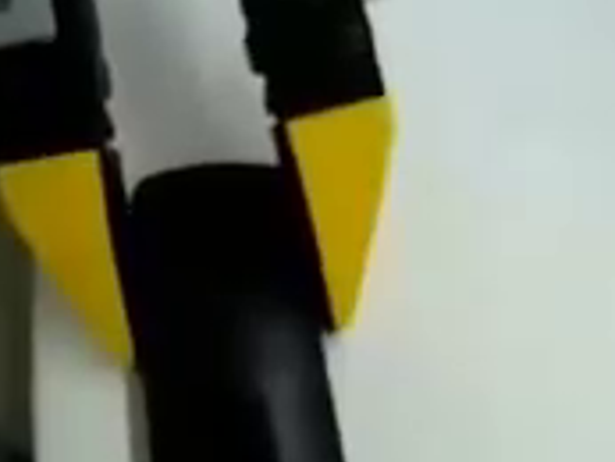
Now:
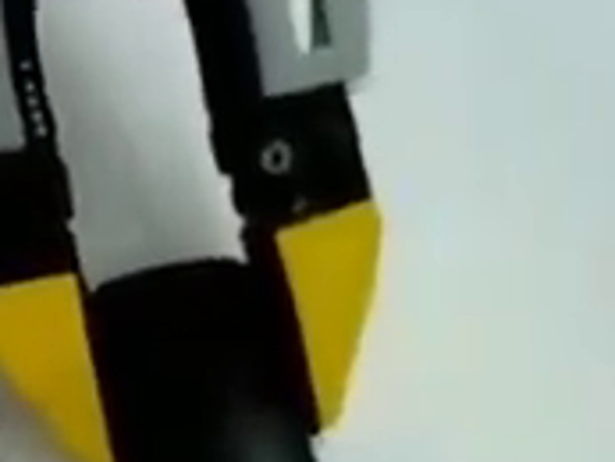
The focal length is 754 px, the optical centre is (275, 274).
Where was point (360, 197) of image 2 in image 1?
[374, 93]
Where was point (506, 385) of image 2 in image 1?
[533, 311]
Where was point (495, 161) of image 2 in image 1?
[552, 91]
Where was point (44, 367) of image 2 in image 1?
[67, 240]
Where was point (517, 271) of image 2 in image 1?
[560, 200]
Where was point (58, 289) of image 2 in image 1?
[82, 164]
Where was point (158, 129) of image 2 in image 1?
[216, 44]
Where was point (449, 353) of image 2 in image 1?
[478, 273]
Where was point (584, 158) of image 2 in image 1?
out of view
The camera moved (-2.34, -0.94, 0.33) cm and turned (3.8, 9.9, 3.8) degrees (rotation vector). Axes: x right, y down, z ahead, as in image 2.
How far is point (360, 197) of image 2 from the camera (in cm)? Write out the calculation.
In image 1: (374, 93)
Lens distortion: small
Corrected for the turn = (374, 93) rotated by (-3.8, -9.9, -3.8) degrees = (232, 144)
Disparity in x = 232 - 360 = -128 px
Pixels from centre = 232 - 275 = -43 px
Depth = (focal length · move right - pixels from centre · move ahead) / disparity = (754 · (-2.34) - (-43) · 0.33) / (-128) = (-1764.36 - (-14.19)) / (-128) = -1750.17 / (-128) = 13.7 cm
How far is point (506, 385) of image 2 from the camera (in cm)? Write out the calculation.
In image 1: (533, 311)
Lens distortion: too large to triangulate
Depth by eye ≈ 17.0 cm
